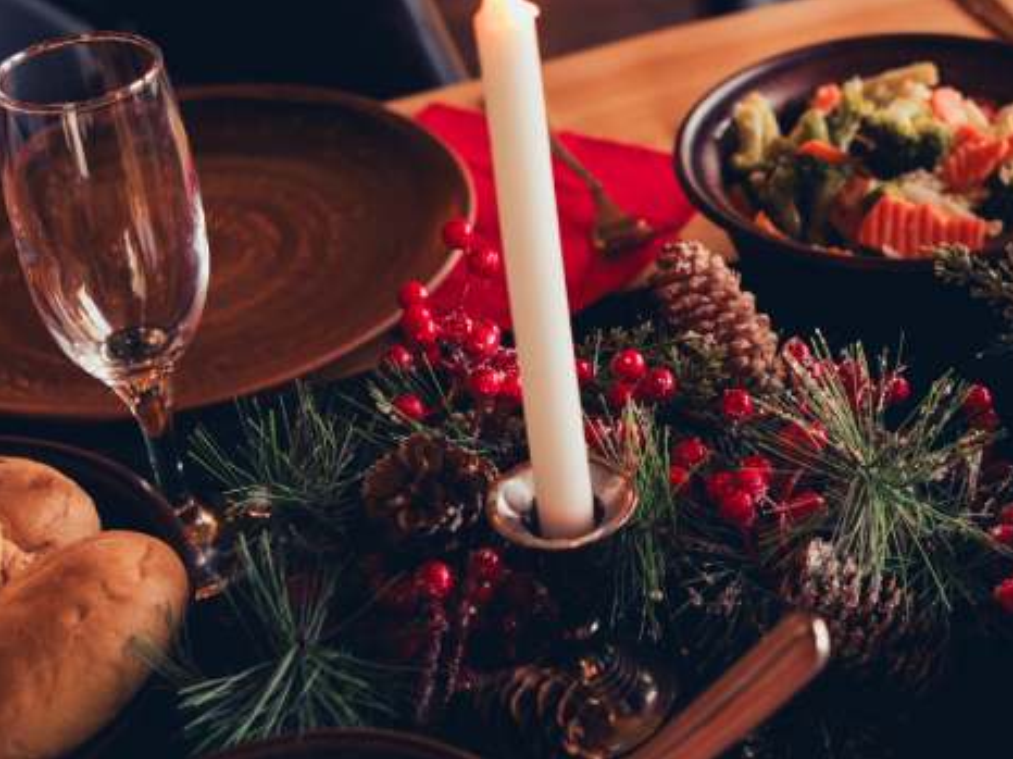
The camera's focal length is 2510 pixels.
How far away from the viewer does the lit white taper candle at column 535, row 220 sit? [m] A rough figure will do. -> 0.79
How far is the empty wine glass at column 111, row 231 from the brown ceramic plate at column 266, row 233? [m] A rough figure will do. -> 0.27
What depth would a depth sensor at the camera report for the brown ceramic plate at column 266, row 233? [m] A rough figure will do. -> 1.18
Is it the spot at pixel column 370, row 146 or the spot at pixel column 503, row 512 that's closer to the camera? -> spot at pixel column 503, row 512
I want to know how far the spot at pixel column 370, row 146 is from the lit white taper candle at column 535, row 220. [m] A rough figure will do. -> 0.46
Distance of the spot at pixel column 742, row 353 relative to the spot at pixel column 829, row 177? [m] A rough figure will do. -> 0.18
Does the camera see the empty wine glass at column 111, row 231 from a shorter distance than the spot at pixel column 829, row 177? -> yes
